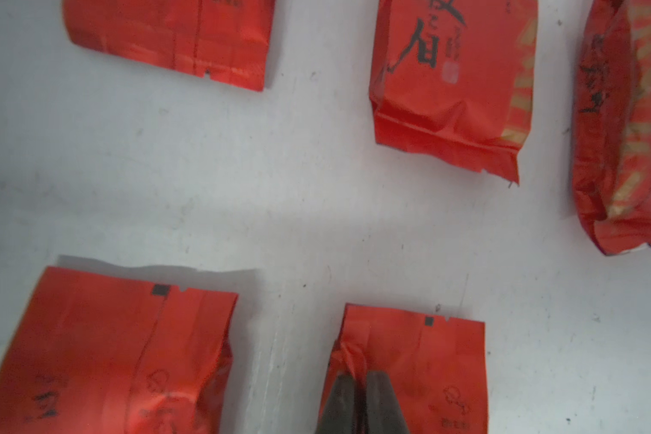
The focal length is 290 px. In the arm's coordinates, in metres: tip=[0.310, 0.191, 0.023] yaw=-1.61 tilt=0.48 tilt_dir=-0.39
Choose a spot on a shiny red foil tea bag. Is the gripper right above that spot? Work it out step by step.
Shiny red foil tea bag: at (423, 373)
Spot straight below the gripper: (346, 380)
Gap right in the picture ≈ 0.024 m
Gap up in the picture ≈ 0.003 m
Picture right, in the arm's axes = (cos(yaw), sin(yaw)) = (cos(-1.61), sin(-1.61)) = (-0.039, -0.999)
Picture up, in the arm's axes = (-sin(yaw), cos(yaw)) = (0.999, -0.039)
Move = gap right · picture right + gap up · picture up = 0.024 · (-0.039, -0.999) + 0.003 · (0.999, -0.039) = (0.002, -0.024) m
Target = tip + move = (0.310, 0.191) + (0.002, -0.024) = (0.312, 0.167) m
Distance to move = √(0.002² + (-0.024)²) = 0.024 m
Lined up (within 0.02 m)? 0.024 ≥ 0.02, so no
